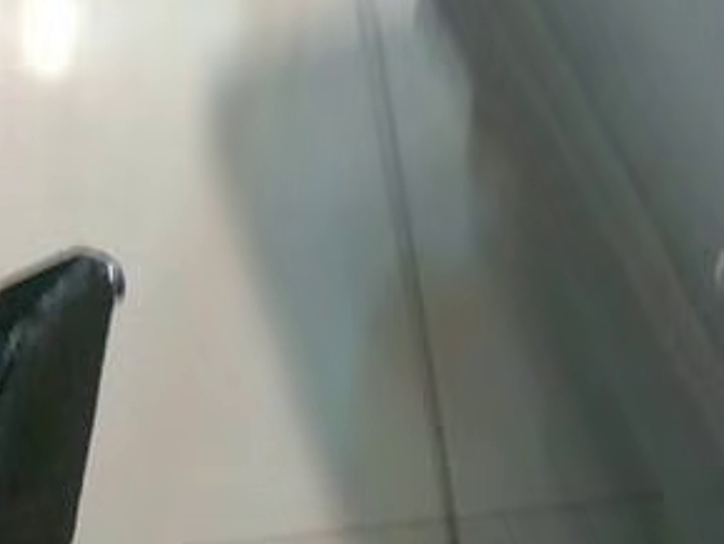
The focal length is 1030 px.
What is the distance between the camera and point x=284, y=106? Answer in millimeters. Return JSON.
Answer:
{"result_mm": 770}
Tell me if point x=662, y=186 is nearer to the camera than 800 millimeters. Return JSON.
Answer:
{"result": true}
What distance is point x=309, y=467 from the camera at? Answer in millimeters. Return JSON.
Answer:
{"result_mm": 697}
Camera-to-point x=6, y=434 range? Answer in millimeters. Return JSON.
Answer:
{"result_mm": 81}
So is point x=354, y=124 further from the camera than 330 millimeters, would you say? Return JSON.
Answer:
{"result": true}
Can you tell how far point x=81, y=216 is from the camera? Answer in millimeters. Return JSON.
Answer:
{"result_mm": 715}
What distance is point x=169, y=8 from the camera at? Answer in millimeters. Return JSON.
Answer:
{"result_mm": 765}
